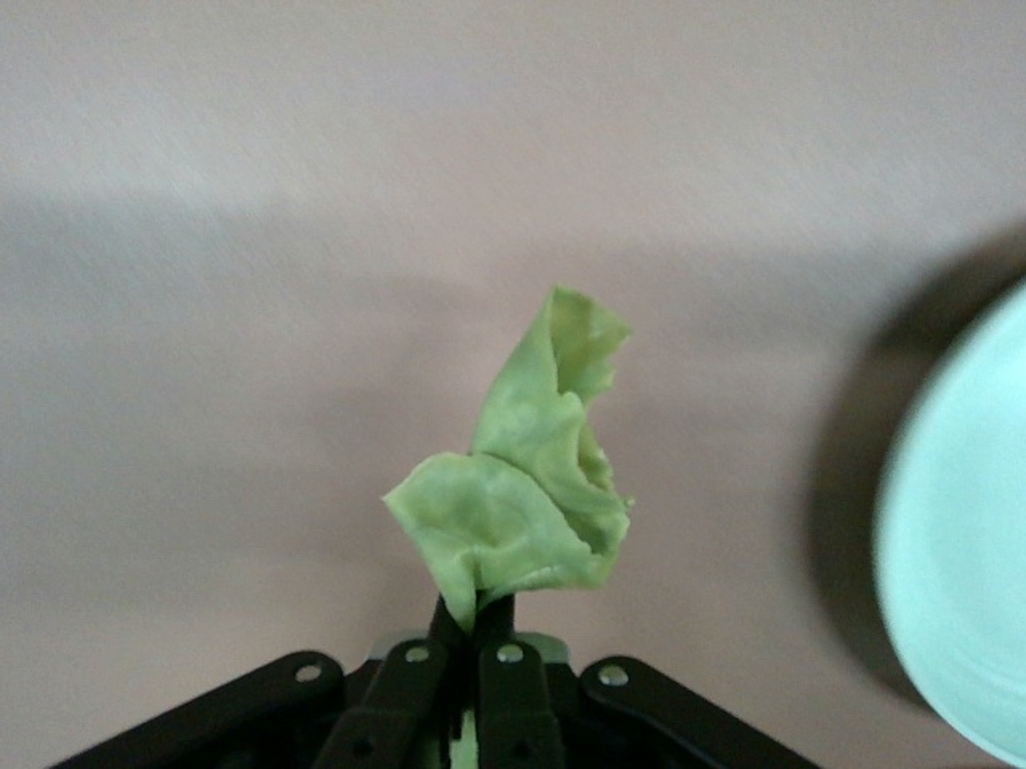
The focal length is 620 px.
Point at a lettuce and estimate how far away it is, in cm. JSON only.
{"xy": [518, 513], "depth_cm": 12.6}
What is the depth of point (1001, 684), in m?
0.216
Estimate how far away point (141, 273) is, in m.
0.197
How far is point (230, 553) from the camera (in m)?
0.220
